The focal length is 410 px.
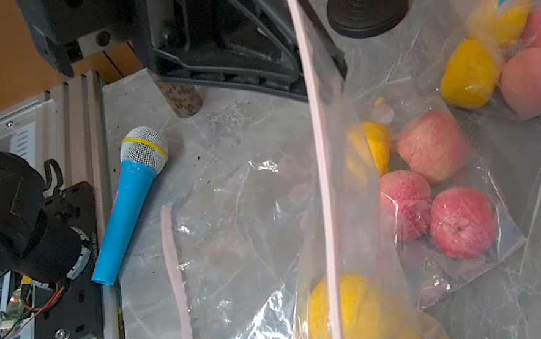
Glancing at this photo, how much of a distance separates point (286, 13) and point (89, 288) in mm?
427

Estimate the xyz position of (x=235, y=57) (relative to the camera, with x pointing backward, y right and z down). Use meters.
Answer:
(-0.171, -0.011, -0.039)

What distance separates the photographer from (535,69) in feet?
1.265

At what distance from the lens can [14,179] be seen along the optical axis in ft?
1.406

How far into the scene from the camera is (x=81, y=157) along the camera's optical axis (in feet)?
2.041

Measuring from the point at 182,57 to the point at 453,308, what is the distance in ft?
0.973

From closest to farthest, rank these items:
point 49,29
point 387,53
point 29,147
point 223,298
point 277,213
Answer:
point 49,29, point 223,298, point 277,213, point 387,53, point 29,147

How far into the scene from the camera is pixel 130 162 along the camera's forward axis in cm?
52.3

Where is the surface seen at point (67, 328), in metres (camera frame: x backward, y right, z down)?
(-0.461, -0.205, 0.158)

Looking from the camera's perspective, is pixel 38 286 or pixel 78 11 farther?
pixel 38 286

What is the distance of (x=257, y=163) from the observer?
0.499 m

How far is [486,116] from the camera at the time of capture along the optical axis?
0.438 m

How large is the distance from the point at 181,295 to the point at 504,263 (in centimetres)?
32.4

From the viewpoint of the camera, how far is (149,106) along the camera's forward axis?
0.637 metres

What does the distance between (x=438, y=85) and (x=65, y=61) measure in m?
0.417

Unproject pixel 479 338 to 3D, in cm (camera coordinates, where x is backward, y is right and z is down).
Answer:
(-31.5, 18.0, 13.5)

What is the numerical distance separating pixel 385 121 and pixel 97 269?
0.352 meters

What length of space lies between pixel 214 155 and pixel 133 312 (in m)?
0.194

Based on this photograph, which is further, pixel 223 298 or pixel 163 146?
pixel 163 146

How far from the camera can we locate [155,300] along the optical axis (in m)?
0.454

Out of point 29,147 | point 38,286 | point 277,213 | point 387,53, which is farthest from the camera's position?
point 29,147

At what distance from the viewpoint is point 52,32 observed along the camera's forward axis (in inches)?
6.47

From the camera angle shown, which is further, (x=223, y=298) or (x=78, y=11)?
(x=223, y=298)
